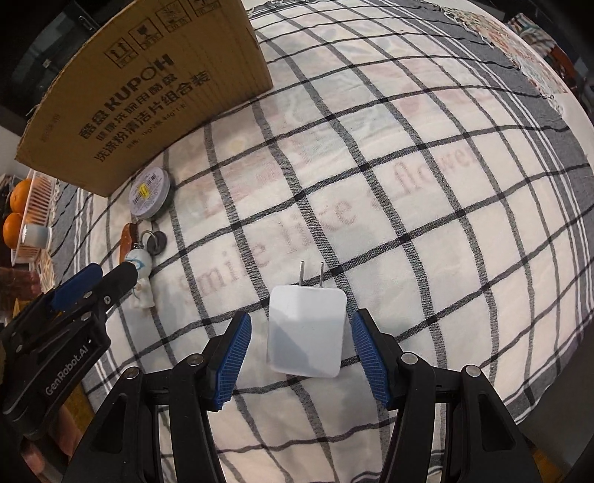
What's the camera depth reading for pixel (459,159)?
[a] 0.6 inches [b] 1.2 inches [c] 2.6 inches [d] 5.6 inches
[d]
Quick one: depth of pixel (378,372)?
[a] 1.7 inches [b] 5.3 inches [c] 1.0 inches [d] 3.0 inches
[d]
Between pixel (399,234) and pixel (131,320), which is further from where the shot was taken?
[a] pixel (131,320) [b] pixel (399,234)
[a]
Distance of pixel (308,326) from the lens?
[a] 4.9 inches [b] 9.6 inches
[a]
